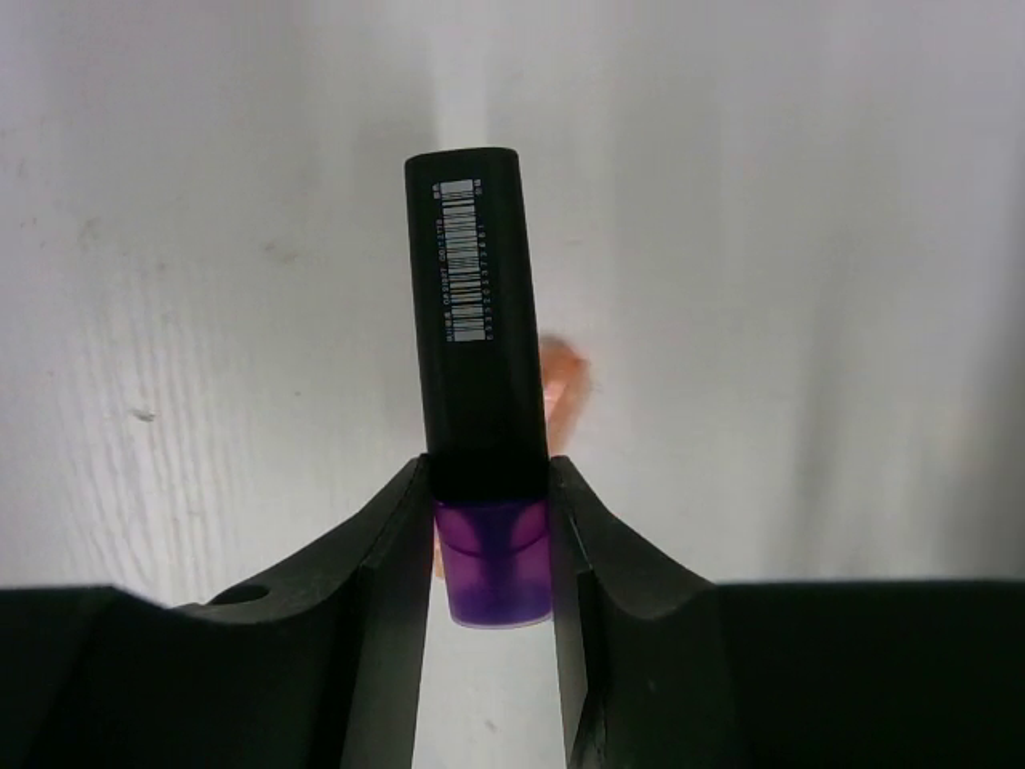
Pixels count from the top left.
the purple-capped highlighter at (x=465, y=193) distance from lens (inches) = 5.0
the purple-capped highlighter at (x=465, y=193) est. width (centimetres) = 2.5
